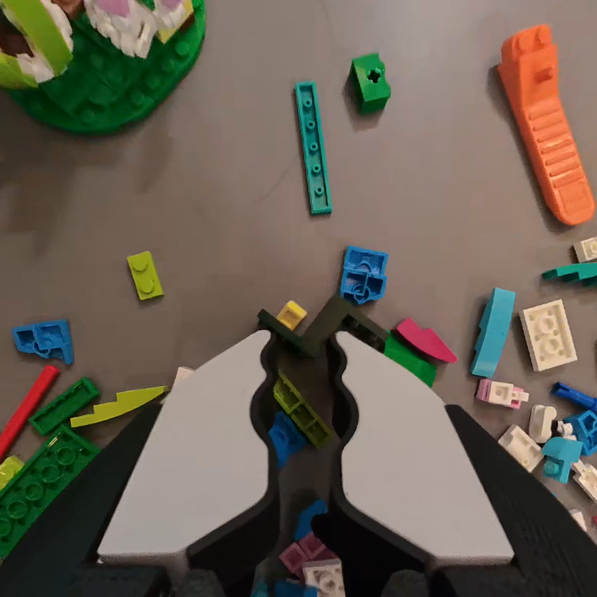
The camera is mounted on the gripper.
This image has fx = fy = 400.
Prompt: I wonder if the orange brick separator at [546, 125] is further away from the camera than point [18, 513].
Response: Yes

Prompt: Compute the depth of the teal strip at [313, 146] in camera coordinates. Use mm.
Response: ~161 mm

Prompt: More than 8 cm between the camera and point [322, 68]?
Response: Yes

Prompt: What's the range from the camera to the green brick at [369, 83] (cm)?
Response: ~16.0 cm

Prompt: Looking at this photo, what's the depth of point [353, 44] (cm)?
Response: ~17.0 cm

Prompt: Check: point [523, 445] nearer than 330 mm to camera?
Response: Yes

